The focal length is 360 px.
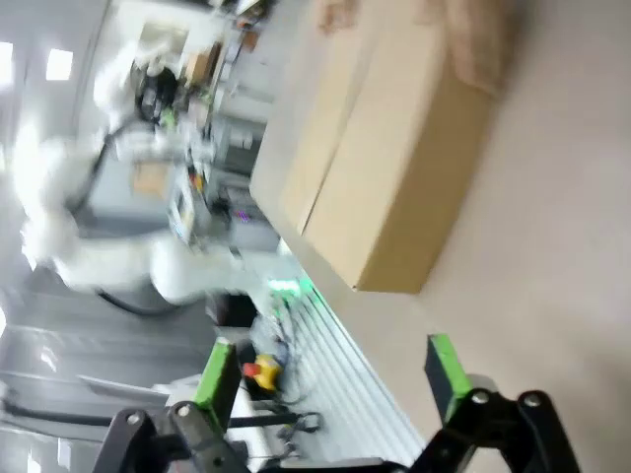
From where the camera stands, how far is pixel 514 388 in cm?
30.0

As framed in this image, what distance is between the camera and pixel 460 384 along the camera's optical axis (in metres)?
0.103

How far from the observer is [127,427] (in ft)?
0.268

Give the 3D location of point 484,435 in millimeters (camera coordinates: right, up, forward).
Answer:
(51, -55, 87)

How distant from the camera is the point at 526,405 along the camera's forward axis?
0.278ft

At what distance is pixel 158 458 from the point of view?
3.40 inches

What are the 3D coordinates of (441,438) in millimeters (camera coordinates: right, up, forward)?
(33, -49, 79)

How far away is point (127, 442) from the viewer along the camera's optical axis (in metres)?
0.076

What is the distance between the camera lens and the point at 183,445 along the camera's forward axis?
0.087m

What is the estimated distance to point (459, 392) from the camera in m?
0.099

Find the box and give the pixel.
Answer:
(394, 168)
